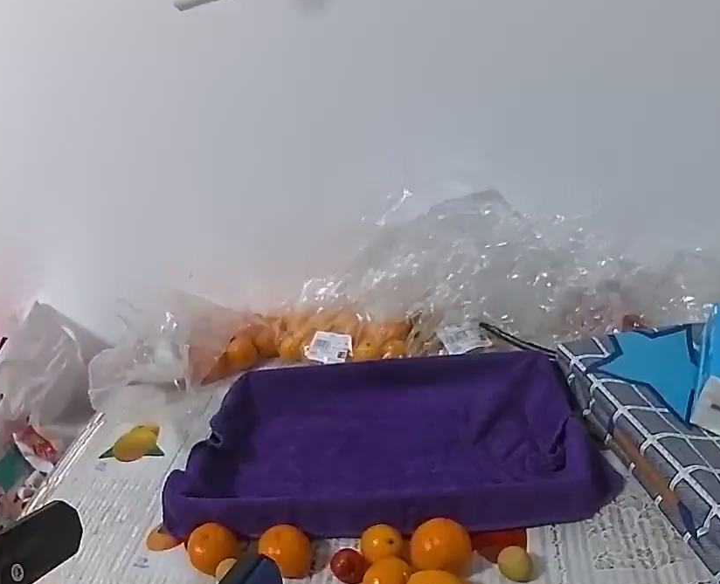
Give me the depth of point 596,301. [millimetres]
Its depth is about 601 mm.
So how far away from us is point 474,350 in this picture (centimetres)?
57.8 cm or so.
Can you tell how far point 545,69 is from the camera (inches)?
The camera is 23.3 in from point 545,69.
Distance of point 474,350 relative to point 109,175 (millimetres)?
Roughly 592 mm.
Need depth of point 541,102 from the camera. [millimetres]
607 mm or so.
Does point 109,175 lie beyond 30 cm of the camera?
Yep
